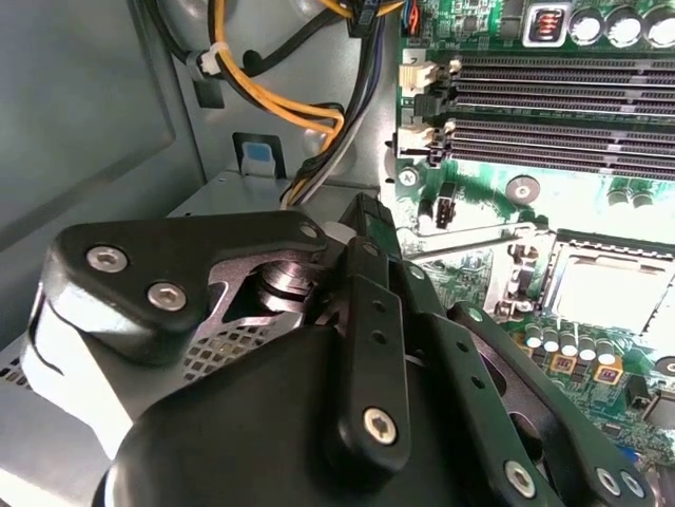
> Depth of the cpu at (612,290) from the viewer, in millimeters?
Depth: 157 mm.
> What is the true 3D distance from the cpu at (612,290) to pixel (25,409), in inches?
Estimated: 7.6 in.
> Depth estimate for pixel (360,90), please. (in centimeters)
About 14.3 cm from the camera.
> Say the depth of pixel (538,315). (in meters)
I'd say 0.179 m.
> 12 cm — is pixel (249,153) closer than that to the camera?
no
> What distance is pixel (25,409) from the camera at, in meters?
It's roughly 0.109 m from the lens.
